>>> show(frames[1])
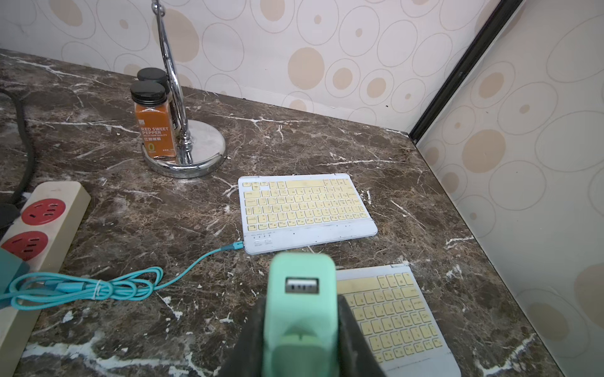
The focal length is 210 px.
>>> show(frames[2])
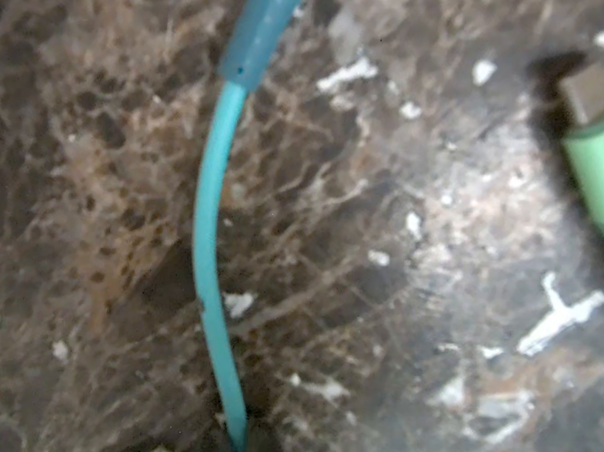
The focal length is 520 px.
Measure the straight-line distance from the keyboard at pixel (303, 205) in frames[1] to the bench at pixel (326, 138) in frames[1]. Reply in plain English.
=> Close to 9.8 inches.
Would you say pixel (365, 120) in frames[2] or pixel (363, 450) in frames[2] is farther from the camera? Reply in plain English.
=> Pixel (363, 450) in frames[2] is further.
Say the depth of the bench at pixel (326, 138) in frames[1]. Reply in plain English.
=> The depth is 22.7 inches.
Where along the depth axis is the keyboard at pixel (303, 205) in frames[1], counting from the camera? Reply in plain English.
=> Estimated at 15.5 inches.
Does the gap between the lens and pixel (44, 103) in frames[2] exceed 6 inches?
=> No
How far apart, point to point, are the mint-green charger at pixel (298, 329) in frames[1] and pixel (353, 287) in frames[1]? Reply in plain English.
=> My estimate is 10.9 inches.
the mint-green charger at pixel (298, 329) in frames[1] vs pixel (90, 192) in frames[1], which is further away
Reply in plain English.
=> The more distant is pixel (90, 192) in frames[1].
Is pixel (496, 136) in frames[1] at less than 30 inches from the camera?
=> Yes
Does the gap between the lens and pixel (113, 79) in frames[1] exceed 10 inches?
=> Yes
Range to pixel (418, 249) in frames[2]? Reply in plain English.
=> 3.5 inches.
